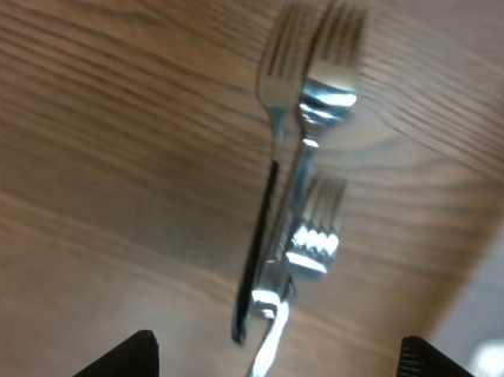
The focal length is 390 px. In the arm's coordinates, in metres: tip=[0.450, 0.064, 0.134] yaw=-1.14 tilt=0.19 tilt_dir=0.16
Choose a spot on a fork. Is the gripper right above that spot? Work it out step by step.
Fork: at (286, 51)
Going straight down, the gripper lands at: (267, 206)
Error right in the picture ≈ 0.009 m
Error up in the picture ≈ 0.087 m
Picture right, in the arm's axes = (cos(yaw), sin(yaw)) = (cos(-1.14), sin(-1.14)) = (0.418, -0.909)
Picture up, in the arm's axes = (-sin(yaw), cos(yaw)) = (0.909, 0.418)
Move = error right × picture right + error up × picture up = 0.009 × (0.418, -0.909) + 0.087 × (0.909, 0.418) = (0.083, 0.028) m
Target = tip + move = (0.450, 0.064) + (0.083, 0.028) = (0.533, 0.092) m
Length of the move = √(0.083² + 0.028²) = 0.088 m
Lined up (within 0.02 m)? 0.088 ≥ 0.02, so no
